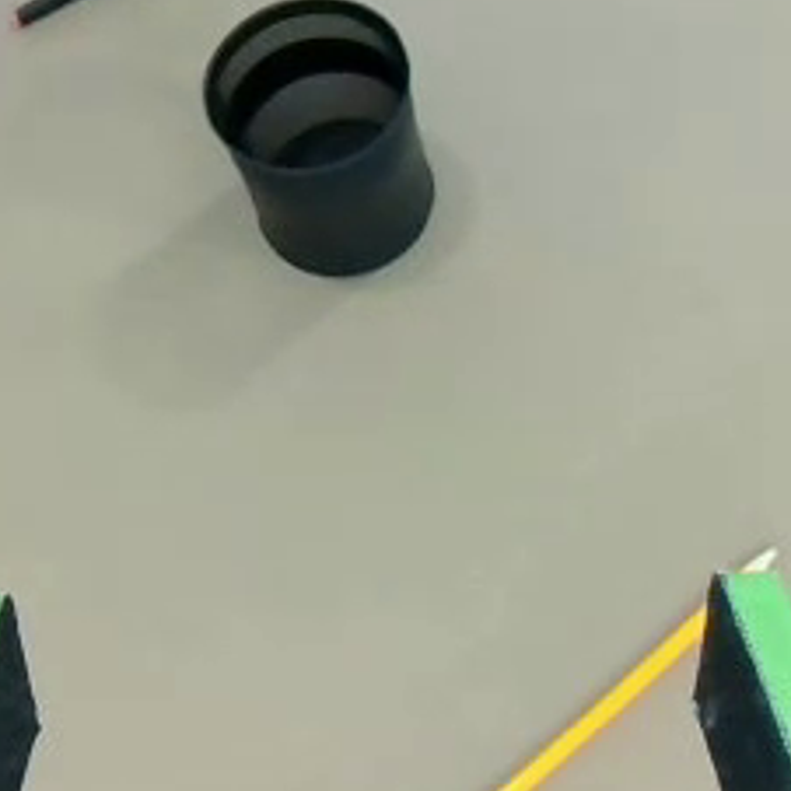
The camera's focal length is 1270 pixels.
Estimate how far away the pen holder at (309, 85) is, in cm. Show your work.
Real size ≈ 12.1 cm
Edges: (290, 1), (347, 275)
Apparent size = √((347 − 290)² + (275 − 1)²) = 280 px
Depth = focal length × real size / apparent size = 1270 × 12.1 / 280 = 54.9 cm
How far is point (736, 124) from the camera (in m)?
0.566
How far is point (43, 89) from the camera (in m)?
0.637
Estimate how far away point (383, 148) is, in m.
0.490
